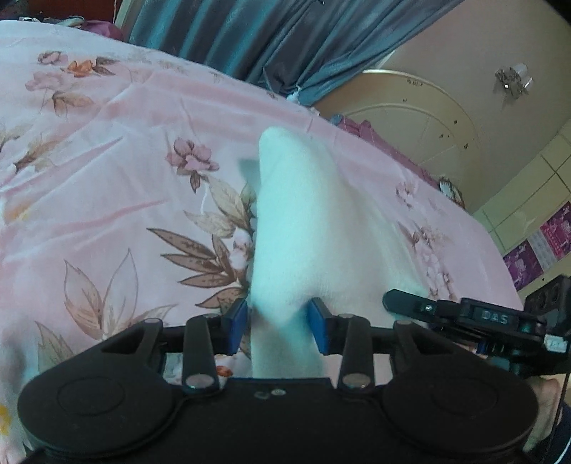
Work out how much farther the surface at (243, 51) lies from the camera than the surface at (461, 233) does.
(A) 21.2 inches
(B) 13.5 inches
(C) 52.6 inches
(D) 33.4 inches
A
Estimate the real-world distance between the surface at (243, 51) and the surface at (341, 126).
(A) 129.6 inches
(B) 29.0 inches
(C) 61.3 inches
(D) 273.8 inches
B
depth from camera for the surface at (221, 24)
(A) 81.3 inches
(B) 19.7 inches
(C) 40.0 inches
C
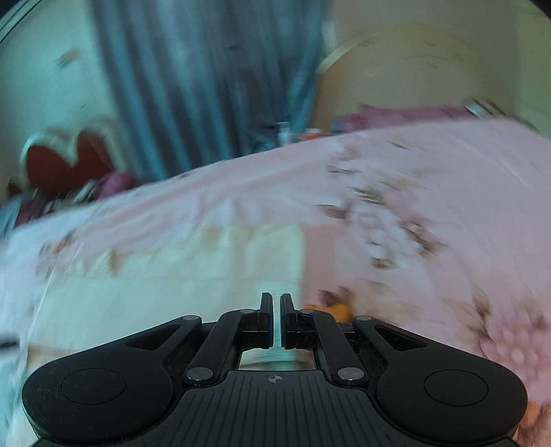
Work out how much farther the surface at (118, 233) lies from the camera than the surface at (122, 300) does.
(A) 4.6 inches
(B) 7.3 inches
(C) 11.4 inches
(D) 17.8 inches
A
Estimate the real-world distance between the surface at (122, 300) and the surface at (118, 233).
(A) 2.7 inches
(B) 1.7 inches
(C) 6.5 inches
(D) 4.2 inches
C
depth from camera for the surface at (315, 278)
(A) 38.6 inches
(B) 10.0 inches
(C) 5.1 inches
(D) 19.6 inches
B
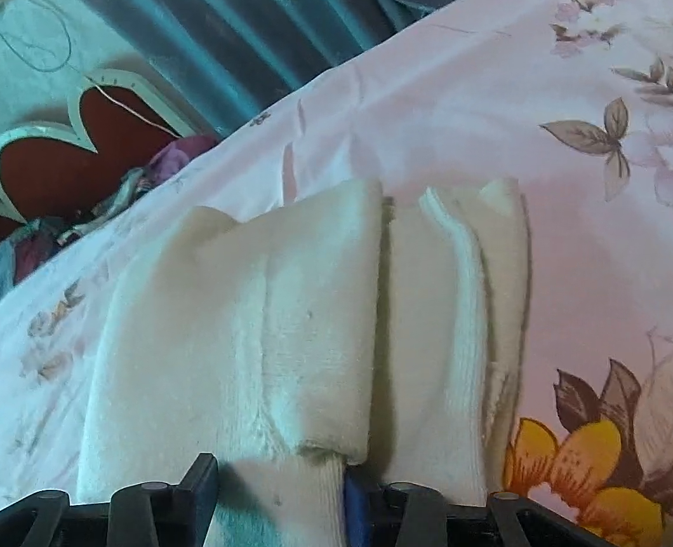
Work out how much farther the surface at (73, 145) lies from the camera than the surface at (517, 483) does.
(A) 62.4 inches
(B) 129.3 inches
A
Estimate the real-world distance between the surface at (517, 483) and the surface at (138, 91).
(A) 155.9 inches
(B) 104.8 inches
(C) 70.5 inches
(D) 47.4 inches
C
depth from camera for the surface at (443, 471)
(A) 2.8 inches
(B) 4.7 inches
B
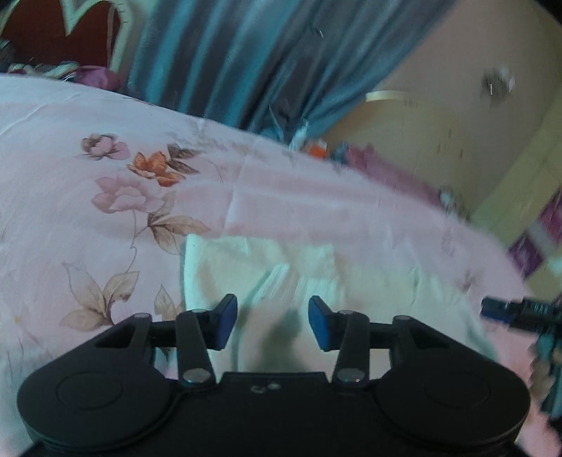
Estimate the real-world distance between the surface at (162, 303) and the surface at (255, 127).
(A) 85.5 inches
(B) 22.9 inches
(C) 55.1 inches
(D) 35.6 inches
C
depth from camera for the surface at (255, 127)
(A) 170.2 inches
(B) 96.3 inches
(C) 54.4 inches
C
